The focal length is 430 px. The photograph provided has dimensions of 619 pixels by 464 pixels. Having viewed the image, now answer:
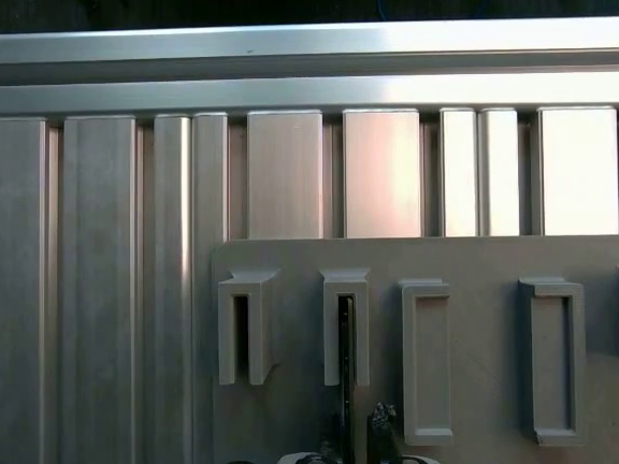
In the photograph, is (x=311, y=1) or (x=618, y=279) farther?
(x=311, y=1)

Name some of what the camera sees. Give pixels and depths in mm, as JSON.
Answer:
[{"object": "grey slotted tray", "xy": [484, 255], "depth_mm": 167}]

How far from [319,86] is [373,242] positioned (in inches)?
2.67

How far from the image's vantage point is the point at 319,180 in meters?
0.175

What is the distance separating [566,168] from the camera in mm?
172

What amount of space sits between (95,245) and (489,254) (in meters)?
0.161

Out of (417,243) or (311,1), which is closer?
(417,243)

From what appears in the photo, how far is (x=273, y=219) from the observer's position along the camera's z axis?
0.575 feet

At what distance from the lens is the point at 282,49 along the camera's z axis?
175mm

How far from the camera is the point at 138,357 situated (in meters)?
0.177

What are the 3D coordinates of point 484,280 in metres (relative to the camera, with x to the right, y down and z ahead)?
(0.068, 0.019, 0.166)

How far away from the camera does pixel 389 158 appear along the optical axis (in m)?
0.174

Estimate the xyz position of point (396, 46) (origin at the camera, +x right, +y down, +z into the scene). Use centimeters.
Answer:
(3.5, -7.6, 17.4)

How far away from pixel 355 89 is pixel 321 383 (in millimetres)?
120

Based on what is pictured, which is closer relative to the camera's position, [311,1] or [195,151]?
[195,151]

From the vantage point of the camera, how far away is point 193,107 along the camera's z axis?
0.583 ft

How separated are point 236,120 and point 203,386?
0.111 metres

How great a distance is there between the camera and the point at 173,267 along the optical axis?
0.177 metres
